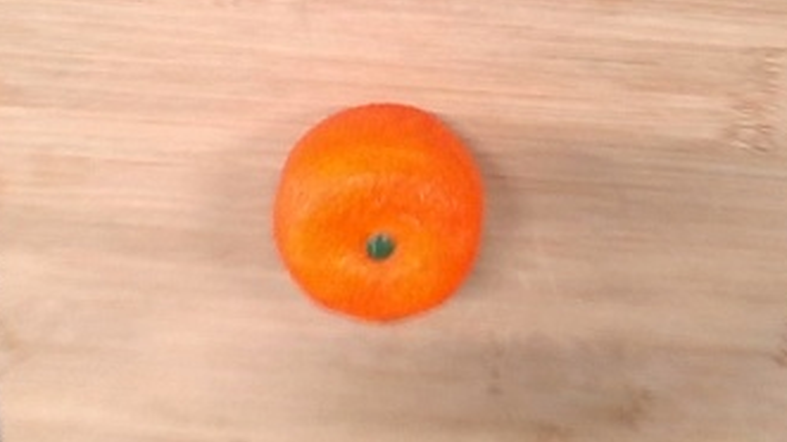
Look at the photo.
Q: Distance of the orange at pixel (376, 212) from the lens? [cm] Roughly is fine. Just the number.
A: 27
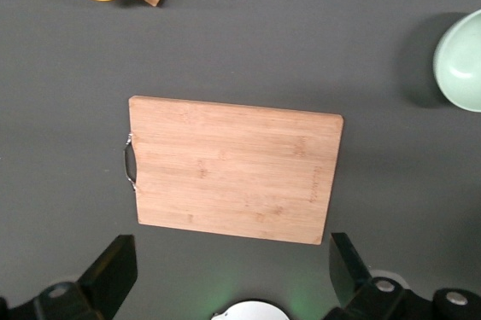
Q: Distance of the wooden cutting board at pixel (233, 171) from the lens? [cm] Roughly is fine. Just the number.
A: 54
